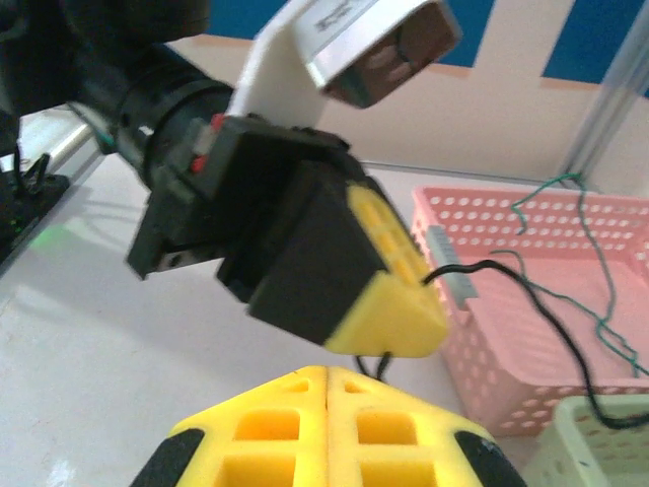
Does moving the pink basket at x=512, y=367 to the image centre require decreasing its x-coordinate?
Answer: yes
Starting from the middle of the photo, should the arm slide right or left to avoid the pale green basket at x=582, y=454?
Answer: left
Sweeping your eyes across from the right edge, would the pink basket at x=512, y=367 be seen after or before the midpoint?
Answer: before
